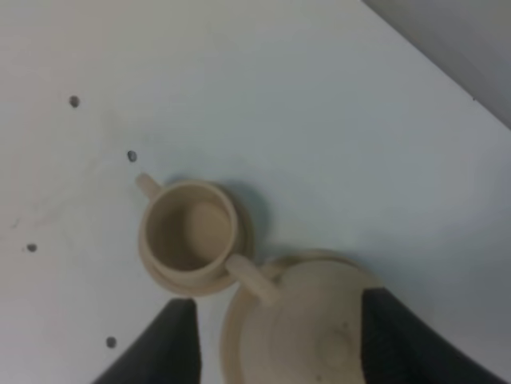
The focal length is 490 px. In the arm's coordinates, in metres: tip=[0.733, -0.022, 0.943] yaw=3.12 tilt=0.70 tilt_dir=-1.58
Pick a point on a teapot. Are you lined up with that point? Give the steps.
Teapot: pixel (311, 331)
Spot straight below the gripper: (254, 331)
Error right in the picture ~ 0.026 m
Error up in the picture ~ 0.000 m
Picture right, in the arm's axes = (cos(yaw), sin(yaw)) = (cos(3.12), sin(3.12)) = (-1.000, 0.022)
Picture up, in the arm's axes = (-sin(yaw), cos(yaw)) = (-0.022, -1.000)
Move = error right * picture right + error up * picture up = 0.026 * (-1.000, 0.022) + 0.000 * (-0.022, -1.000) = (-0.026, 0.001) m
Target = tip + move = (0.733, -0.022) + (-0.026, 0.001) = (0.707, -0.021) m
Length of the move = sqrt((-0.026)**2 + 0.001**2) = 0.026 m
Lined up (within 0.02 m)? 0.026 >= 0.02, so no
